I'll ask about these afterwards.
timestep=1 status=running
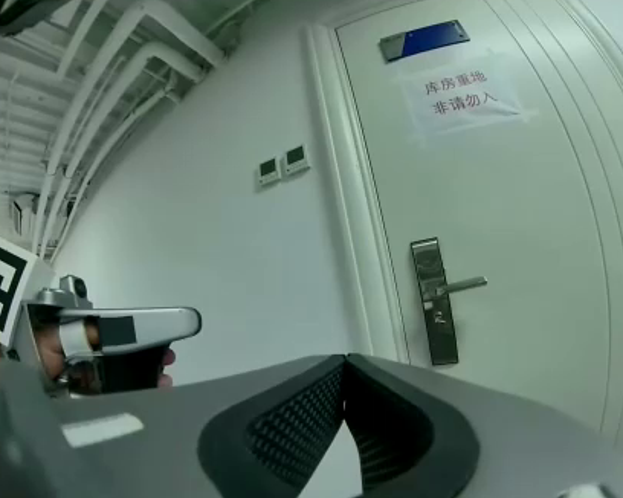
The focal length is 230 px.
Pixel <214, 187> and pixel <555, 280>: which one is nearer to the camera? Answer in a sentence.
It looks like pixel <555, 280> is nearer.
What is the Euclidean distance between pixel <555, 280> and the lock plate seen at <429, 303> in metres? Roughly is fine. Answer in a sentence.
It's about 0.33 meters.
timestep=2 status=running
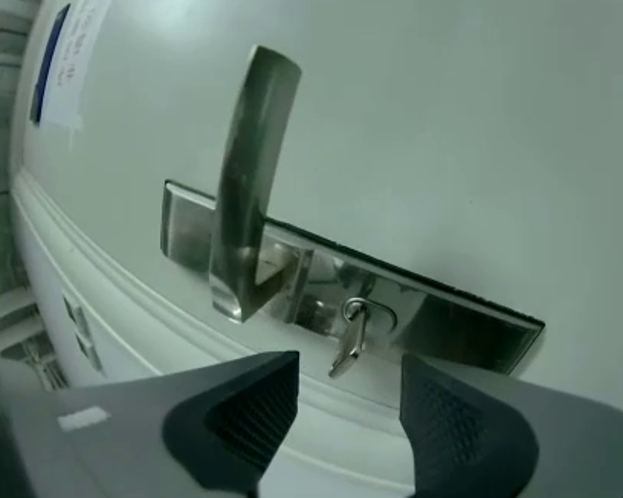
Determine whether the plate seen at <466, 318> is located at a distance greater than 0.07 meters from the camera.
Yes.
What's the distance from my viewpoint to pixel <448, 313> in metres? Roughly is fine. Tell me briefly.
0.13 meters.
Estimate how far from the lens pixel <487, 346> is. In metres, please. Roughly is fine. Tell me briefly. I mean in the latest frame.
Close to 0.13 meters.
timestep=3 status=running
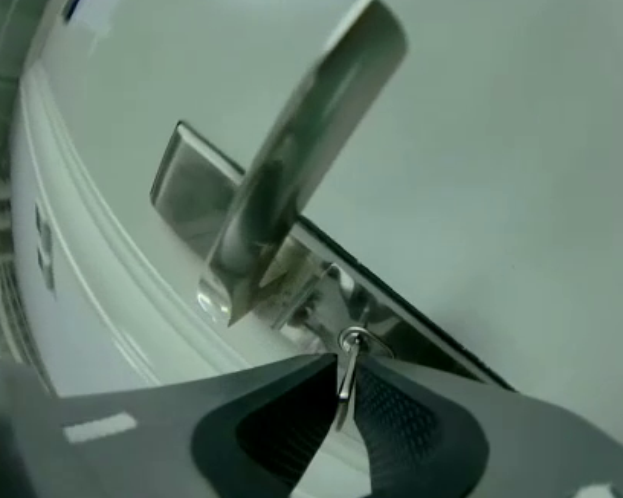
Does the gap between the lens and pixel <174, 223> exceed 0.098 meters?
Yes.
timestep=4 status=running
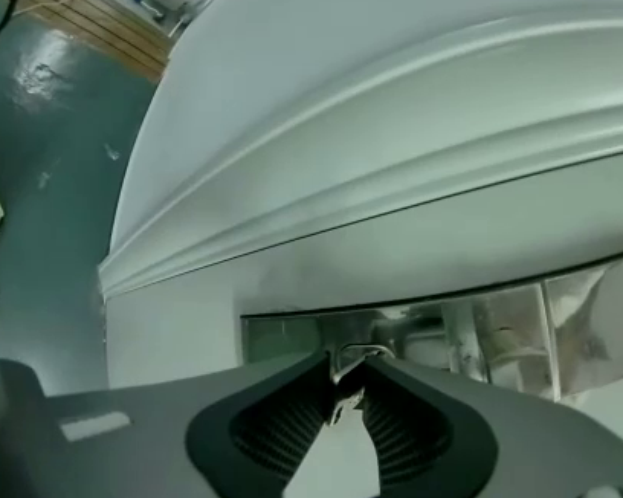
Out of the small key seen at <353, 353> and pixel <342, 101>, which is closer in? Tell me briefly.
The small key seen at <353, 353>, it seems.
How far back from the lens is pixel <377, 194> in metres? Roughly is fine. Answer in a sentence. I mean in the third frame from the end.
The camera is 0.13 meters from pixel <377, 194>.
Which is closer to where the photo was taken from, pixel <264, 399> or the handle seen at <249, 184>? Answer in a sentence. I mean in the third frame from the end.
Pixel <264, 399> sits closer.
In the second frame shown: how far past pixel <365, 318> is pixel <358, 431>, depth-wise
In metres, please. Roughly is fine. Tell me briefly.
by 0.03 meters
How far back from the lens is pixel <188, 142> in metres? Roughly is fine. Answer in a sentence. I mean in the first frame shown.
I'd estimate 1.02 meters.
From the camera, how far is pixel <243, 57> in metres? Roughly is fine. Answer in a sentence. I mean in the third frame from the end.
The camera is 0.13 meters from pixel <243, 57>.
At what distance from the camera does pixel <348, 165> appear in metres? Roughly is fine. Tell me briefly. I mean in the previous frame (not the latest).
Looks like 0.12 meters.
